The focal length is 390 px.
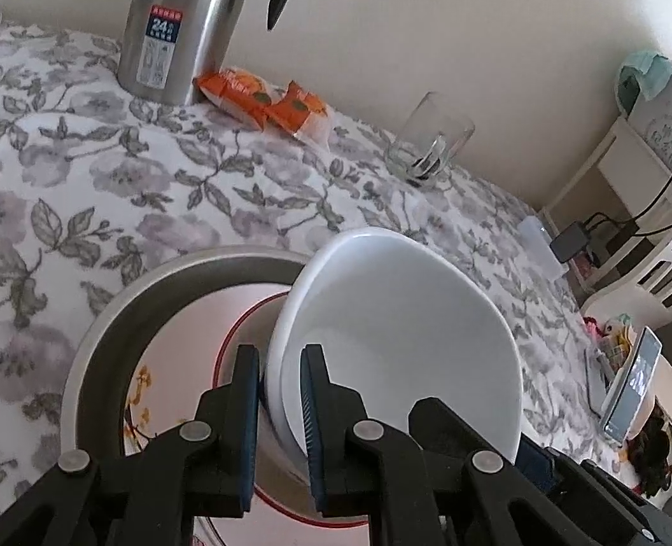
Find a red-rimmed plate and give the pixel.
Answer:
(252, 328)

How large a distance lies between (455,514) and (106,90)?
1.559 feet

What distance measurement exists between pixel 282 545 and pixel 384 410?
0.290ft

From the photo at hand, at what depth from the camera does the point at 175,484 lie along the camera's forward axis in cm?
5.9

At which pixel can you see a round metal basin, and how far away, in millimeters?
[125,322], 174 millimeters

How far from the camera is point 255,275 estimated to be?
0.765 feet

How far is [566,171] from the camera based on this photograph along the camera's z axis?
71.3cm

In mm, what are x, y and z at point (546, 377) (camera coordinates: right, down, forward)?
(265, 129, 422)

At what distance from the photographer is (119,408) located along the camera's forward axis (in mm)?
150

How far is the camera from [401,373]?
0.178m

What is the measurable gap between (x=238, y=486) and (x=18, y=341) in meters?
0.213

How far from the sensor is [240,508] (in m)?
0.064

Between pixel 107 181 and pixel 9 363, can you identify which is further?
pixel 107 181

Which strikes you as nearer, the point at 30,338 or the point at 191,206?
the point at 30,338

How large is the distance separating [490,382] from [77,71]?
51.1 centimetres

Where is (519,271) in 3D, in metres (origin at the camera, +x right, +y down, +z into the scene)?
(0.274, 0.000, 0.535)

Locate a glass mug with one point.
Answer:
(430, 137)

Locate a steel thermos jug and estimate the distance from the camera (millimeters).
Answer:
[188,4], 301 millimeters

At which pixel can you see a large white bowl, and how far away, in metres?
(405, 341), 0.177 metres

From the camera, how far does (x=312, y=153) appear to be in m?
0.438

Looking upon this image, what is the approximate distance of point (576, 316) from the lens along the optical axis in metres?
0.562
